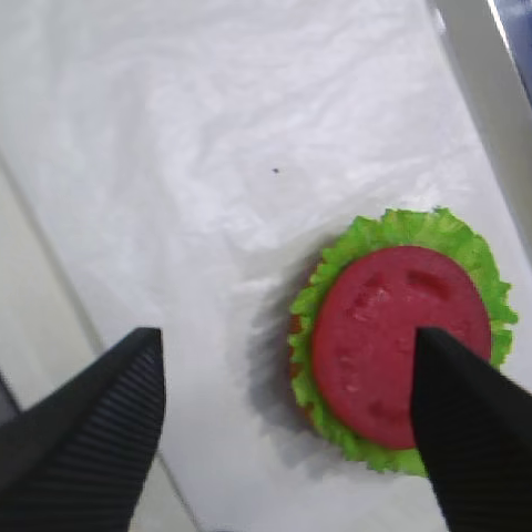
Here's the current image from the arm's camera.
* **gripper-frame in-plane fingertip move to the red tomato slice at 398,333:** 1.8 in right, then 1.9 in down
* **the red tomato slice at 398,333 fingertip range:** 4.6 in
